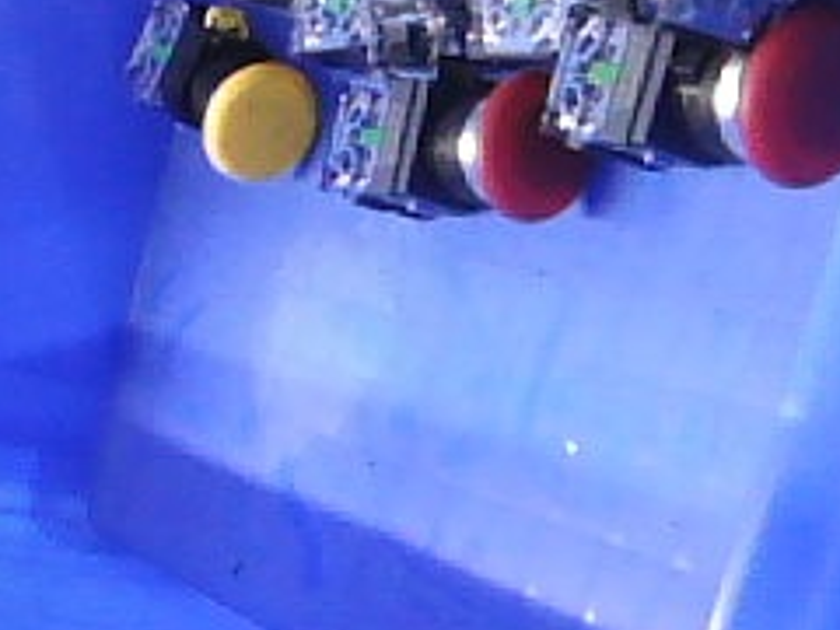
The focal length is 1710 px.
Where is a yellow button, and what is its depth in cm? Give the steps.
Pixel: (260, 124)
Edge pixels: (260, 64), (260, 180)
Apparent size = 180 − 64 = 116 px
Real size ≈ 3.5 cm
Depth = focal length × real size ÷ apparent size = 1710 × 3.5 ÷ 116 = 51.6 cm
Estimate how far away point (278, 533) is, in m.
0.54
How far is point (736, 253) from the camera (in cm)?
41.1
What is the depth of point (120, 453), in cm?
60.9
